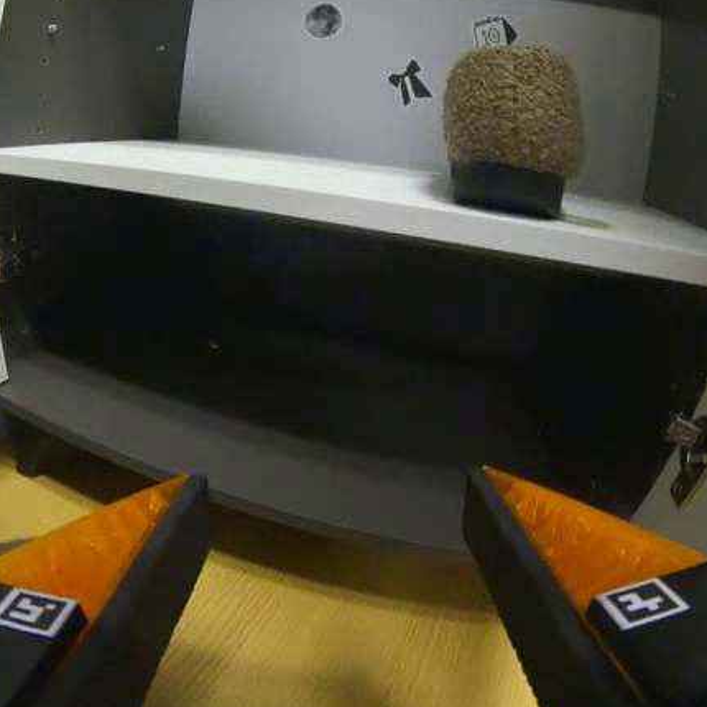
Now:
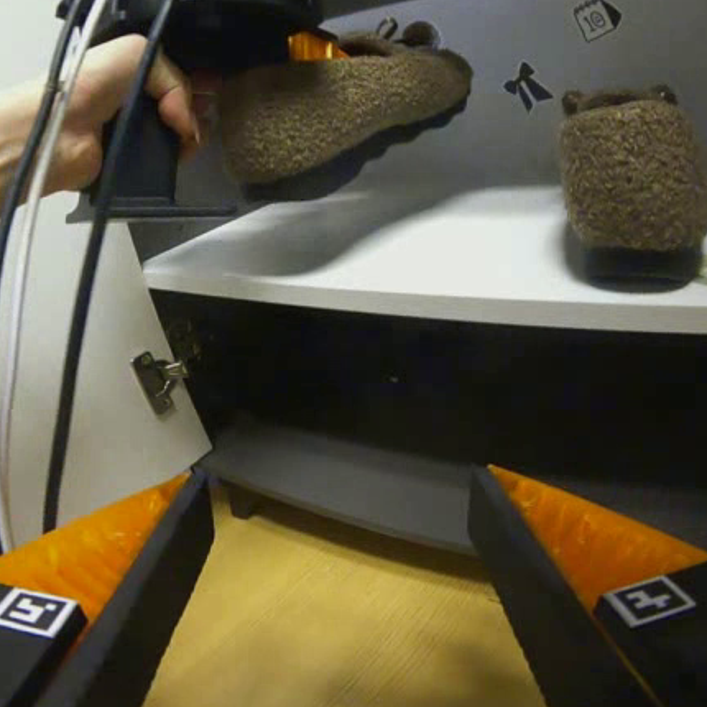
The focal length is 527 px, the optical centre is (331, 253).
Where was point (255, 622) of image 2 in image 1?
hidden
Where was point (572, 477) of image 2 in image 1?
[398, 449]
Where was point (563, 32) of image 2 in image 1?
[459, 39]
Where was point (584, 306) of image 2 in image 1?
[452, 216]
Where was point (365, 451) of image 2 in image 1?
[174, 401]
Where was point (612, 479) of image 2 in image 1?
[441, 454]
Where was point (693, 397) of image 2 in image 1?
[522, 394]
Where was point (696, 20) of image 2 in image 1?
[586, 52]
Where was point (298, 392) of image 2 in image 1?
[109, 340]
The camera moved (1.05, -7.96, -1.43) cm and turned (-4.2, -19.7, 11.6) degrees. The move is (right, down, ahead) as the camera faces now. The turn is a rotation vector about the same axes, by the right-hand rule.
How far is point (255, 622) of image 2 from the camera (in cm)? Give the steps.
Match in image 1: hidden, so can't triangulate
Depth by eye ≈ 35.9 cm
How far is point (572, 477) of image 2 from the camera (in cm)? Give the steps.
Match in image 1: (398, 449)
Lens distortion: too large to triangulate
Depth by eye ≈ 32.5 cm
